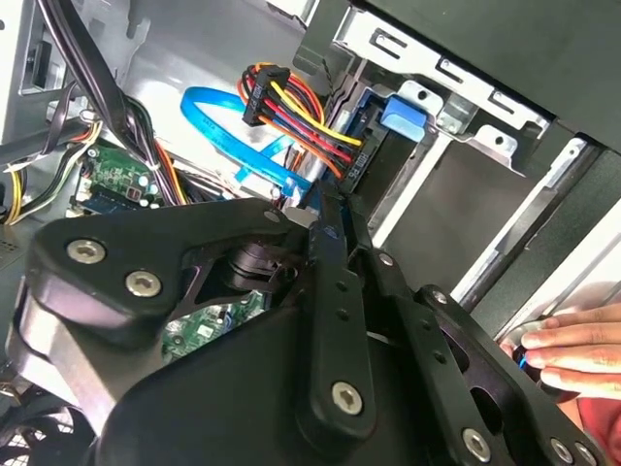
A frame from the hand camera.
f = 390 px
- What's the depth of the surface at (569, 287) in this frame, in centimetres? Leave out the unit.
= 36.6
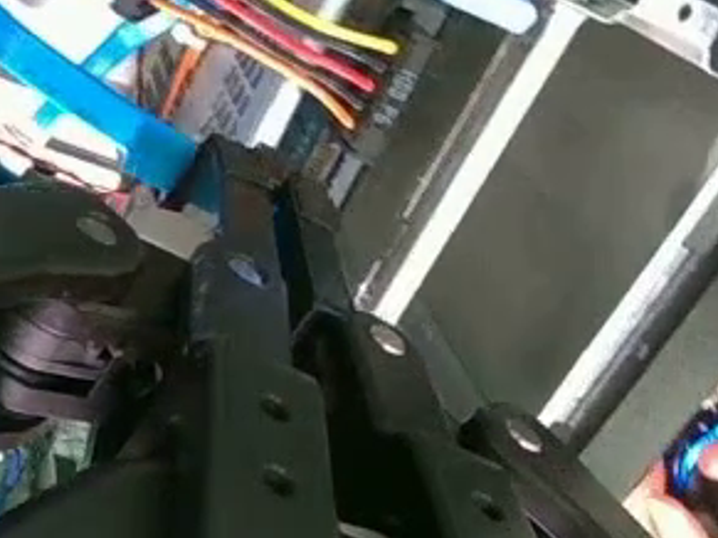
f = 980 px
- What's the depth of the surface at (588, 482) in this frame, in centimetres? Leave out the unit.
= 12.1
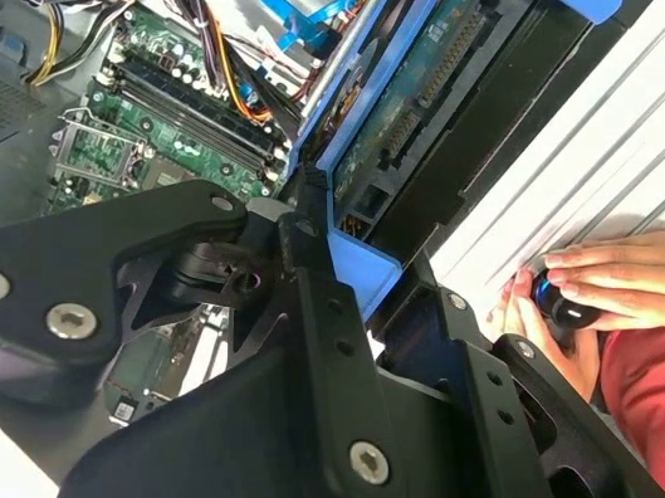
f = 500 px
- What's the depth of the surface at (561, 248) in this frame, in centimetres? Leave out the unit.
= 48.2
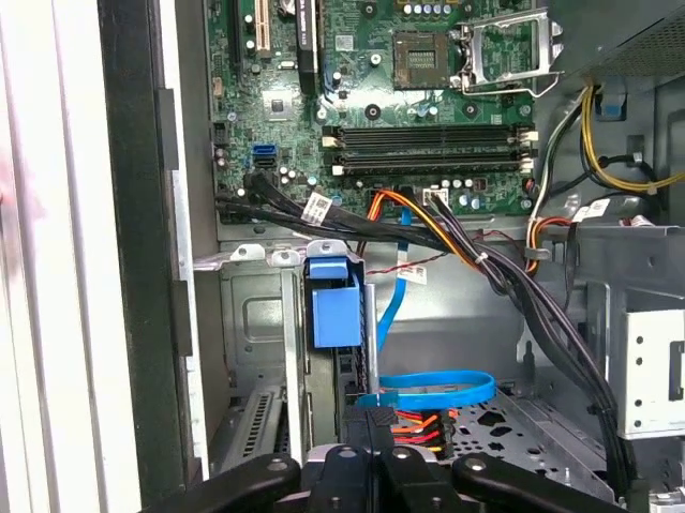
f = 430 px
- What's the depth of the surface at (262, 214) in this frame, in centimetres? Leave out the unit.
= 27.1
